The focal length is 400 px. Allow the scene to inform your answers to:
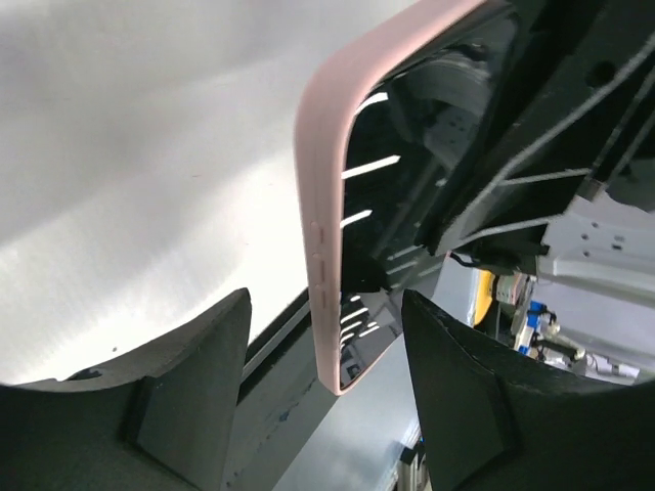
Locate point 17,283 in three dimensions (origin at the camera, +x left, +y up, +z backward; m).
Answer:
(0.125, -0.013, -0.158)

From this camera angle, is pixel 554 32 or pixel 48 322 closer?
pixel 554 32

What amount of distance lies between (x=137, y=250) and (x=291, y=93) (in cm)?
13.9

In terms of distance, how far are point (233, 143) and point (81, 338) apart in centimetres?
12.8

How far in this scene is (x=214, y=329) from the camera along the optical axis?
102 mm

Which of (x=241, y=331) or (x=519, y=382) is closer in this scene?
(x=519, y=382)

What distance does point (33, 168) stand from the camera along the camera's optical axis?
15.2 centimetres

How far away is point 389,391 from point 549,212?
1.568ft

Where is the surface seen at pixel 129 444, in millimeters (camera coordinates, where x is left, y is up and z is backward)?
(30, -29, -60)

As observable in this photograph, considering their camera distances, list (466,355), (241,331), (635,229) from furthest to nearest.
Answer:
(635,229) → (241,331) → (466,355)

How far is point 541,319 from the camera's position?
248.4cm

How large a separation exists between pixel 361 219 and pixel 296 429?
0.323 meters

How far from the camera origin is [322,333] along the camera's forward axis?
14.0cm

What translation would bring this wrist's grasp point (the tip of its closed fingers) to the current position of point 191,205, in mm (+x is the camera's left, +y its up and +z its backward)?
(74, 43, -69)

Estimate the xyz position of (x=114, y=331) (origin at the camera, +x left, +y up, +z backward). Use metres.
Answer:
(0.108, -0.040, -0.200)

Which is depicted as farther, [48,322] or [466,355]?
[48,322]

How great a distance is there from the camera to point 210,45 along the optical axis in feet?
0.664

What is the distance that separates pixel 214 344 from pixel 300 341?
255 millimetres

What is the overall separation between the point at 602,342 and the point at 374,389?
286.5 centimetres

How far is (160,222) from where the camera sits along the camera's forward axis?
0.673 feet

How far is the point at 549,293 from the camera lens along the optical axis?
2.903m

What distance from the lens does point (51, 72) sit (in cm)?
14.9

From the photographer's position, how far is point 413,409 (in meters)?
0.757

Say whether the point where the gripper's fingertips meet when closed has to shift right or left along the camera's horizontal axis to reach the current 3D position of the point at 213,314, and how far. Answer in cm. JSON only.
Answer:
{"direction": "left", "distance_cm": 3.2}

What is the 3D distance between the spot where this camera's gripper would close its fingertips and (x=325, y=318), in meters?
0.019

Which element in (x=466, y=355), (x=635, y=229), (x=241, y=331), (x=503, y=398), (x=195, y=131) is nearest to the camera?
(x=503, y=398)

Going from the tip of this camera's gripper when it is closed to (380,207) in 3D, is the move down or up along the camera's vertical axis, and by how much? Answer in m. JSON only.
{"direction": "up", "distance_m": 0.030}
